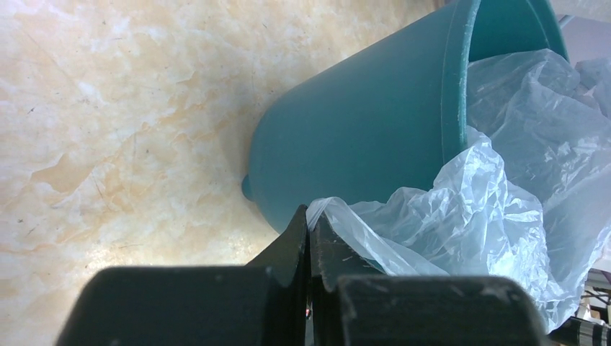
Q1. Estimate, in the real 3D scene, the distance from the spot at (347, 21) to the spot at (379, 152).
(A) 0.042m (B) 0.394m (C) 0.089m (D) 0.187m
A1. B

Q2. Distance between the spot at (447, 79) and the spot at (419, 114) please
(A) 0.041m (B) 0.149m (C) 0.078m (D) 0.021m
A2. D

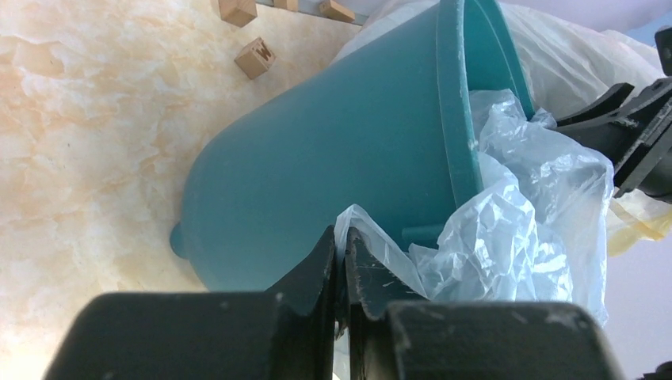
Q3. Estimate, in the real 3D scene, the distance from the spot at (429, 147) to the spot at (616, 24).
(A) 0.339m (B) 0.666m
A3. B

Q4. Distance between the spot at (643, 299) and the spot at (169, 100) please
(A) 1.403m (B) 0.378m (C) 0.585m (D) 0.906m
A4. D

